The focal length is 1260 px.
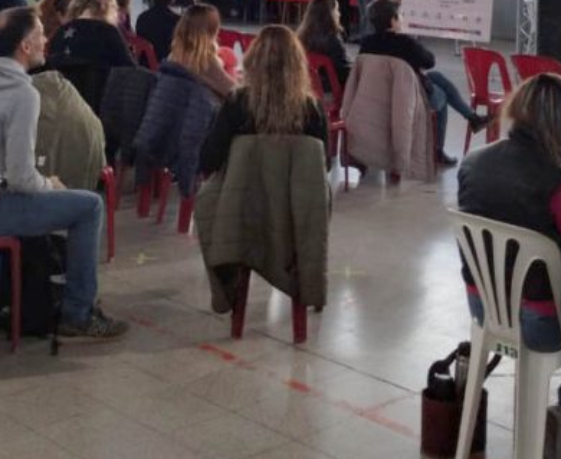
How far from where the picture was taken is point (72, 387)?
4012mm

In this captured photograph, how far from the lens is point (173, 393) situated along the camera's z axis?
13.1 feet

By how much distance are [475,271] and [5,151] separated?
1.71m

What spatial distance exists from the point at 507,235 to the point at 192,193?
3010 millimetres

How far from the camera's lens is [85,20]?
19.8 ft

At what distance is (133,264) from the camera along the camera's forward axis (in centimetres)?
548

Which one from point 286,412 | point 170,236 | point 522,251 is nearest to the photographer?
point 522,251

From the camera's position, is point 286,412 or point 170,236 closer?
point 286,412

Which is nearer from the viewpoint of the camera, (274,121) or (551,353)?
(551,353)

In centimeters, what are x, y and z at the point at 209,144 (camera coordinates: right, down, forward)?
(-25, -30, 444)

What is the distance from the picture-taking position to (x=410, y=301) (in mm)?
5089

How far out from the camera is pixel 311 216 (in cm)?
433

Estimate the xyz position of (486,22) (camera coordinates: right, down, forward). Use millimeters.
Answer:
(1820, -1827, 11081)

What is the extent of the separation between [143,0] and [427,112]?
46.2 ft

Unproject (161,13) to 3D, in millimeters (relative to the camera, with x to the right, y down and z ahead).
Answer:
(-712, -1295, 7470)

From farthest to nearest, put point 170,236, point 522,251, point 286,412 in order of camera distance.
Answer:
1. point 170,236
2. point 286,412
3. point 522,251

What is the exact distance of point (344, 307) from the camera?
497 cm

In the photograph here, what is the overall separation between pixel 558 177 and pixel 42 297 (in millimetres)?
2000

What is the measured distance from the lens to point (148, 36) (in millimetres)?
7463

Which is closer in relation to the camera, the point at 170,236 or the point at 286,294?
the point at 286,294

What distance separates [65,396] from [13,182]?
73cm

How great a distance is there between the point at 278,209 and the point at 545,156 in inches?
53.3

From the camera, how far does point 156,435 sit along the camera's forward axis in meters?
3.66
